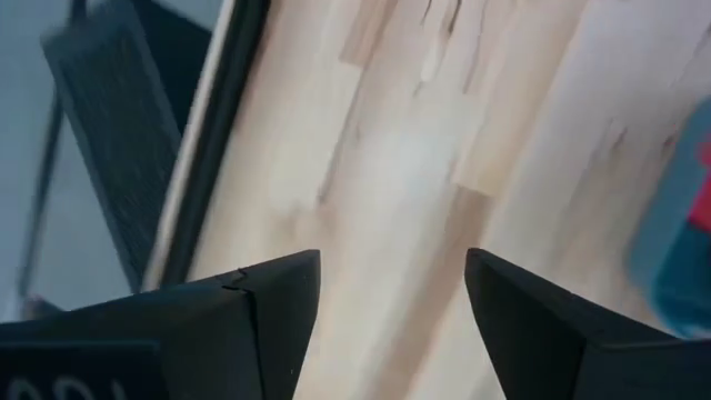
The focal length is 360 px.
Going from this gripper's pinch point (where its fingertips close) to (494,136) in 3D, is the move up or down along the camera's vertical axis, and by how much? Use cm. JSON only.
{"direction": "up", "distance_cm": 6.8}

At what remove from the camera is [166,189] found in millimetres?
654

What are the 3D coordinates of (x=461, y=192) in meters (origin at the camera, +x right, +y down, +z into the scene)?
(0.077, -0.008, 0.269)

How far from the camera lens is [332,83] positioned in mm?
289

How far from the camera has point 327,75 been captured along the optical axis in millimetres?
289

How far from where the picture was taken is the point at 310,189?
0.302m

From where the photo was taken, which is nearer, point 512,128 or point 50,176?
point 512,128

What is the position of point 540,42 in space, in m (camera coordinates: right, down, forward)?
(0.125, -0.111, 0.246)

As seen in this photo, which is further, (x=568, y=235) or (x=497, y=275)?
(x=568, y=235)

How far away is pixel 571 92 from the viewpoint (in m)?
0.244

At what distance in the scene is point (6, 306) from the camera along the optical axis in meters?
1.699

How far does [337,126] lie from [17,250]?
208.4 centimetres

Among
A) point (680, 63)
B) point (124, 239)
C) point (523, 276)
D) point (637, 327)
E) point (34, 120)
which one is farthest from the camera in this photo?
point (34, 120)

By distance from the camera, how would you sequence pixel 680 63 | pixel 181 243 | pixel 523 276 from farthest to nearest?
pixel 181 243 → pixel 680 63 → pixel 523 276

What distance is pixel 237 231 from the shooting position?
0.325m

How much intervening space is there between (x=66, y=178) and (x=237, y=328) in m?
1.923

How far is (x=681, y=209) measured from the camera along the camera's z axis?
188 millimetres

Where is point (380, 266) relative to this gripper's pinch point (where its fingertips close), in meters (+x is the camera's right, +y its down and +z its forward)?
(0.007, 0.031, 0.182)

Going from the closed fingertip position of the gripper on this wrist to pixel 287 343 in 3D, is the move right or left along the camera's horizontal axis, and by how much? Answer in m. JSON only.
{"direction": "left", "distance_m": 0.026}

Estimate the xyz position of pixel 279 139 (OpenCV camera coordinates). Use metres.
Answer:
(-0.068, -0.054, 0.306)

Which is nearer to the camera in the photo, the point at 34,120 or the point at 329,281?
the point at 329,281

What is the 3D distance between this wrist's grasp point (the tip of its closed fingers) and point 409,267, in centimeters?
18.1

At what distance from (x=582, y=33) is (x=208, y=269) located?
0.355 metres

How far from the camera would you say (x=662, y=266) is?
18.7 centimetres

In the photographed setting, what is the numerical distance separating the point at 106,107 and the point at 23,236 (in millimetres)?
1439

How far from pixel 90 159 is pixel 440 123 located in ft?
2.423

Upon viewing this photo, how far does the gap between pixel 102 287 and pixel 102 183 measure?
42.40 inches
